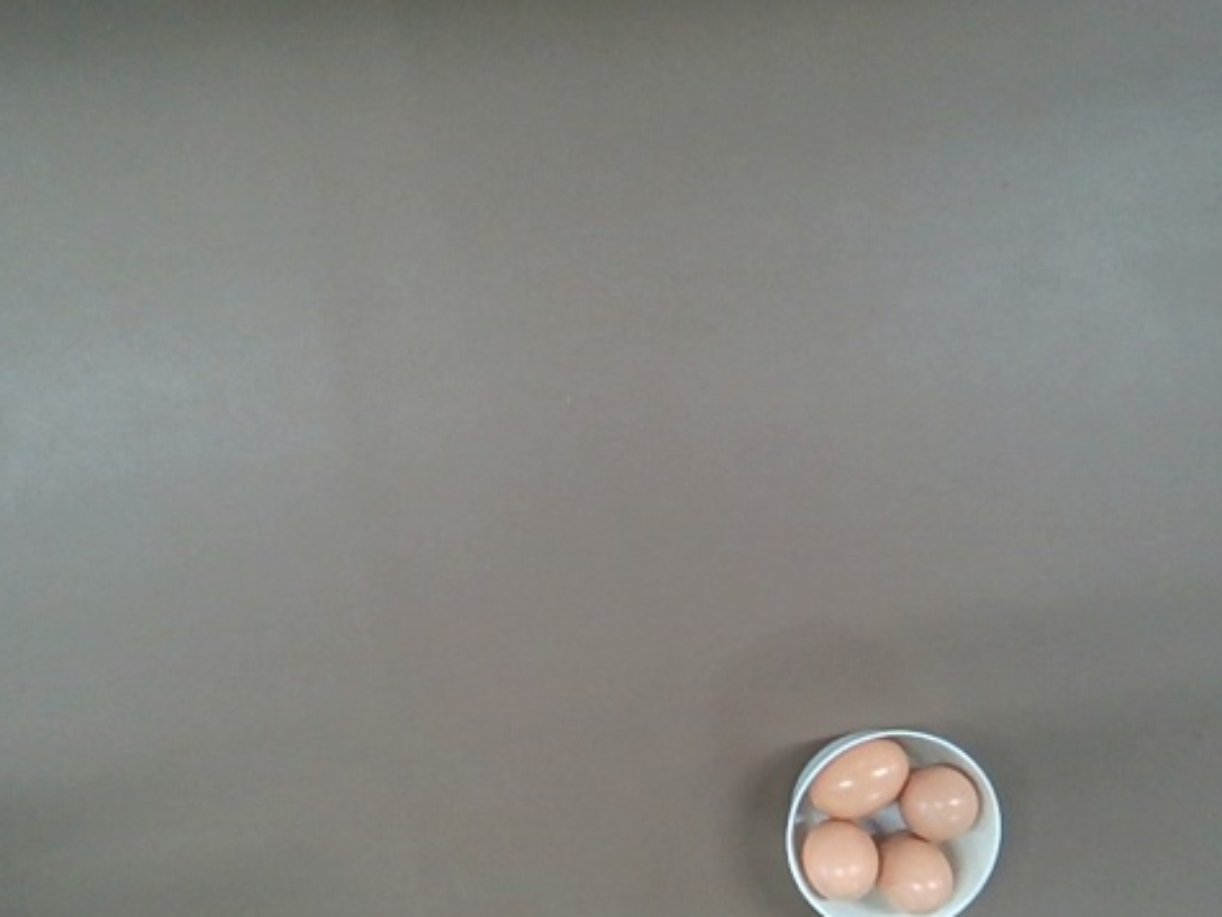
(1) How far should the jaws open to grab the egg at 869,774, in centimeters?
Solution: It's about 3.6 centimeters across.
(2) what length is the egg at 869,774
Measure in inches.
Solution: Roughly 2.2 inches at its longest.
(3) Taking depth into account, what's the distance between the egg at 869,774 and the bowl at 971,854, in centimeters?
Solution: Somewhere around 7.6 centimeters.
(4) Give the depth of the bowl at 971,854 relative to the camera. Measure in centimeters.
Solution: Maybe 55.3 centimeters.
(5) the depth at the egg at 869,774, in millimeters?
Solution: It's roughly 544 millimeters from the lens.
